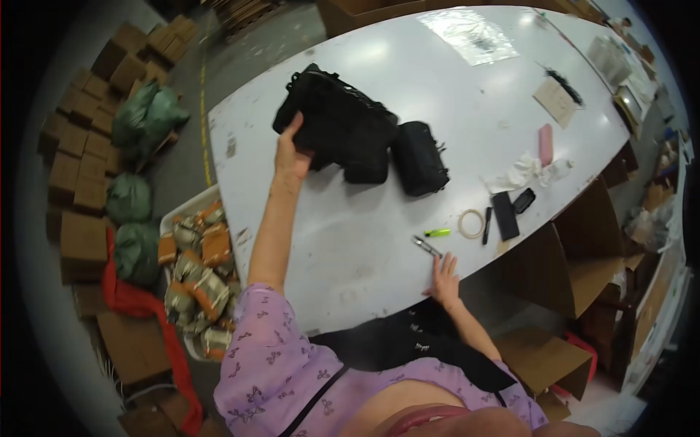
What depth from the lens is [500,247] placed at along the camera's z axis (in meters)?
0.638

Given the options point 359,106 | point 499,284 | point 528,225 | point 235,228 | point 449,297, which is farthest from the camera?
point 499,284

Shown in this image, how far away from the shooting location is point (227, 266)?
847 mm

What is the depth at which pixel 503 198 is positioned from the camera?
0.648 meters

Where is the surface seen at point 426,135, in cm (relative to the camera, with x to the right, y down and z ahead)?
(20.3, -24.8, 62.9)

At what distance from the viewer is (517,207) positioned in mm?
627

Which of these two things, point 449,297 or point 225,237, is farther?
point 225,237

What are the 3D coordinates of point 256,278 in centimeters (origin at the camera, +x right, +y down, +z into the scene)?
(-18.9, 11.3, 36.9)

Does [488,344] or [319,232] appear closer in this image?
[488,344]

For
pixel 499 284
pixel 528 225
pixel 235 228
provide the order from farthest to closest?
1. pixel 499 284
2. pixel 235 228
3. pixel 528 225

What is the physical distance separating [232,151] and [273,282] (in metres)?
0.743

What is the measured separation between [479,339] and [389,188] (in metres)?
0.516

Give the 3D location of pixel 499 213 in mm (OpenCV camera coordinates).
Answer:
(468, -10, 646)

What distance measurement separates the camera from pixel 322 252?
73.2 centimetres

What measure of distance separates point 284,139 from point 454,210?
0.559 metres

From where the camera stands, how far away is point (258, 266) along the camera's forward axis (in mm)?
370

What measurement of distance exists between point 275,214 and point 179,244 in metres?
0.901

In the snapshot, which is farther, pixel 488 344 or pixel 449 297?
pixel 449 297

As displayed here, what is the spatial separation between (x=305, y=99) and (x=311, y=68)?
0.190 feet

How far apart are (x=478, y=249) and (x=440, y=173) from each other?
0.913ft

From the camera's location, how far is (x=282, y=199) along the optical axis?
0.367m

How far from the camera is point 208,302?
27.69 inches

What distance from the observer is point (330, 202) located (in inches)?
29.01
